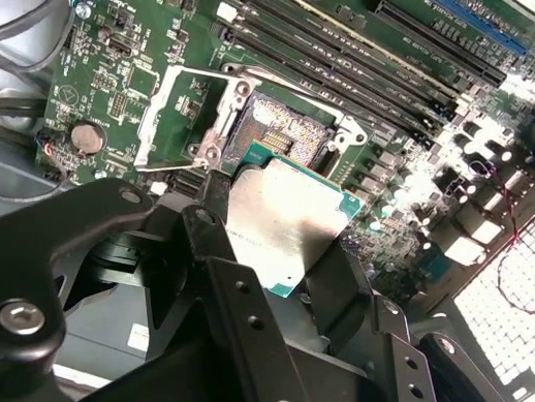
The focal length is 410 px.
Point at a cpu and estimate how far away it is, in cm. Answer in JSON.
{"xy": [286, 222], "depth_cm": 14.9}
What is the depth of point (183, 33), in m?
0.235
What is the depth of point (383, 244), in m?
0.315
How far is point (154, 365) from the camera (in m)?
0.072
